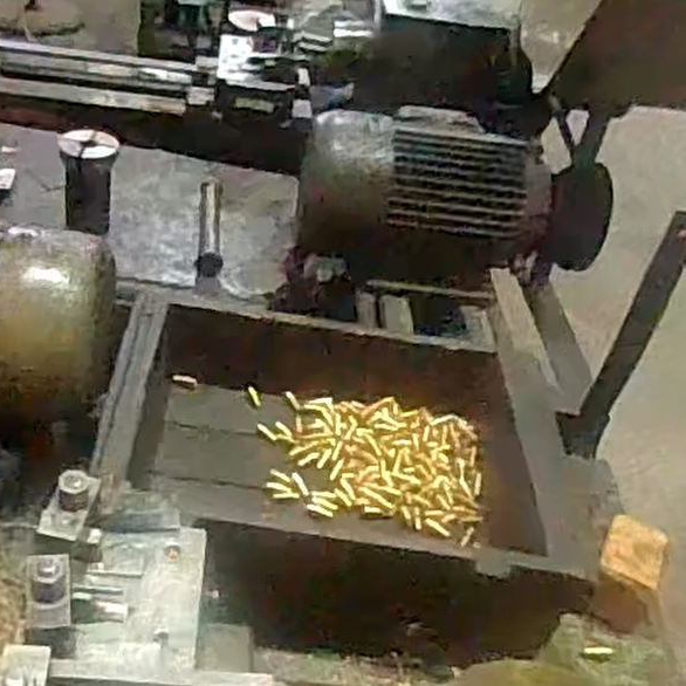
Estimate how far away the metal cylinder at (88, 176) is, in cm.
103.7
